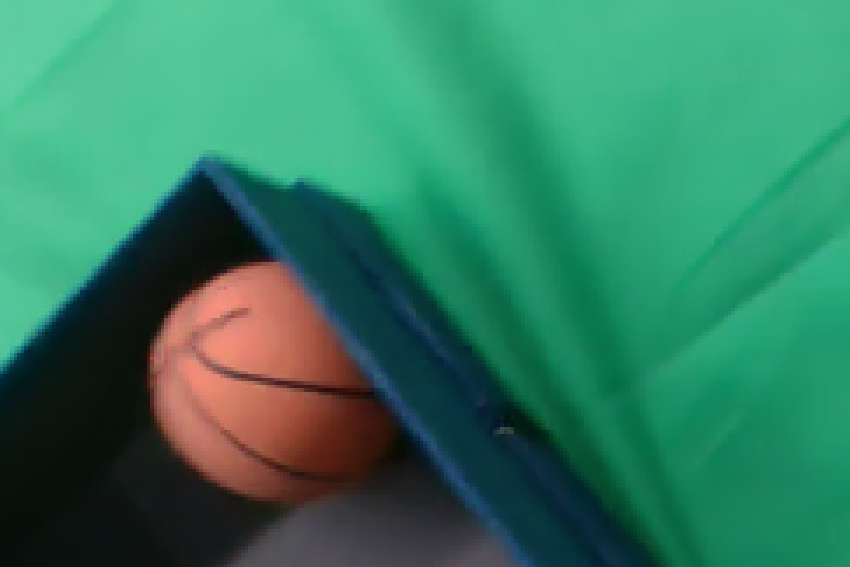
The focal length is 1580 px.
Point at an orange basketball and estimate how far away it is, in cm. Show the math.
Position in the image: (278, 425)
Endpoints: (190, 295), (320, 490)
Size in the image = sqrt((320 - 190)**2 + (490 - 295)**2) = 234 px
True size ~ 5.5 cm
Depth = focal length * true size / size in the image = 1580 * 5.5 / 234 = 37.1 cm
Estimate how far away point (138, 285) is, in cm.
37.6
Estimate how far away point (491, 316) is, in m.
0.410
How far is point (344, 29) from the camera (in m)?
0.425
